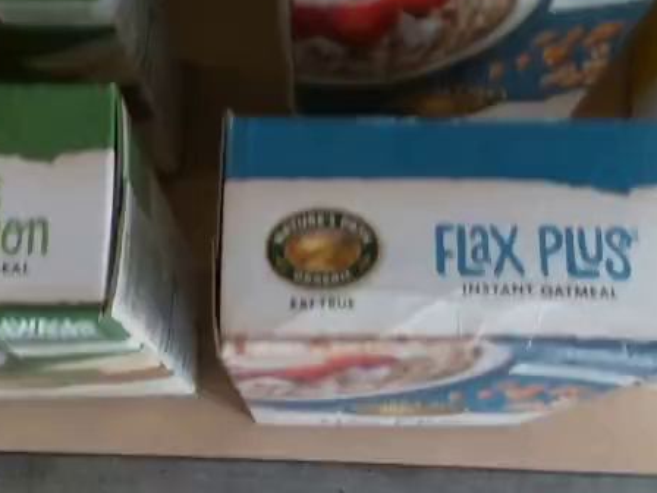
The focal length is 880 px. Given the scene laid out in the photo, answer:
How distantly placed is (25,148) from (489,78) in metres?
0.182

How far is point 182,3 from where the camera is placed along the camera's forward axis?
0.467 m

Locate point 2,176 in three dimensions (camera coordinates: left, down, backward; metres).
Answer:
(0.086, -0.018, -0.234)

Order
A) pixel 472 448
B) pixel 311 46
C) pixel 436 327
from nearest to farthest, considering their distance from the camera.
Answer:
1. pixel 436 327
2. pixel 311 46
3. pixel 472 448

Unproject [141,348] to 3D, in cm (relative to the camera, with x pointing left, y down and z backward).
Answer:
(5.9, 3.2, -27.6)

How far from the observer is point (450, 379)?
0.931 feet

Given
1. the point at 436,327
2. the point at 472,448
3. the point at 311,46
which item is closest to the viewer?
the point at 436,327

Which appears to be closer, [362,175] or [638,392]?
[362,175]

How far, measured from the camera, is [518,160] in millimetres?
238

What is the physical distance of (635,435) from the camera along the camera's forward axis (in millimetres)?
424

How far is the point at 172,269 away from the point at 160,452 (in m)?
0.129

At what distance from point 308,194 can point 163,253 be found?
0.088m

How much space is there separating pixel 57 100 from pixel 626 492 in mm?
387

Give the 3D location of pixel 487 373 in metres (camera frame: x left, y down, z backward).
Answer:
(-0.049, 0.039, -0.275)

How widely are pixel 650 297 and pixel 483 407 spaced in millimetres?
119

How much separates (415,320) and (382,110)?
15.7cm

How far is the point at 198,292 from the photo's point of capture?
425 millimetres

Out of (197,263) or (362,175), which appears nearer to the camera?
(362,175)

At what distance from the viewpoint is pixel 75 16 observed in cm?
29.5

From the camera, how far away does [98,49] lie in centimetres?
31.3

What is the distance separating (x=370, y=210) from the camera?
9.15 inches

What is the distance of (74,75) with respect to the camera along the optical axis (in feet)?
1.081

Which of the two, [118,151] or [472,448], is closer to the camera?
[118,151]
